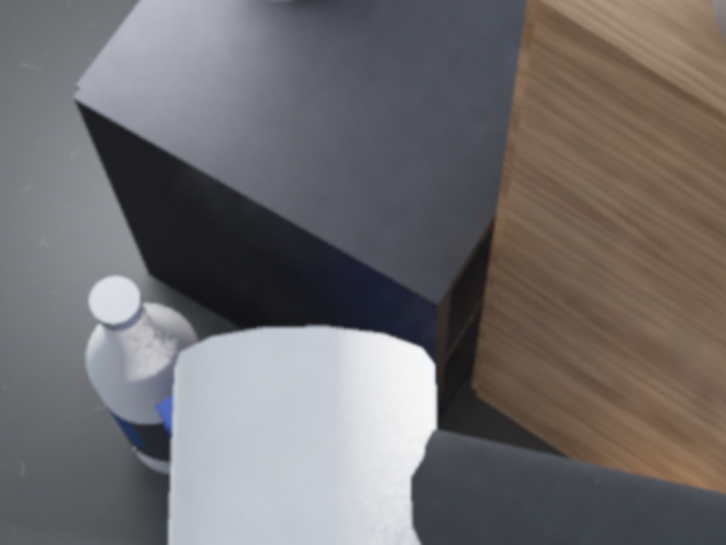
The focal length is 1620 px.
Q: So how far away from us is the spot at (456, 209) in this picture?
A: 1008 mm.
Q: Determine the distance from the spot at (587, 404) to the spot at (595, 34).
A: 480 mm.
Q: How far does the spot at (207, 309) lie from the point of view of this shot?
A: 1326 mm.
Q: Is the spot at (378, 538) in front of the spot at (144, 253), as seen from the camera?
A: Yes.
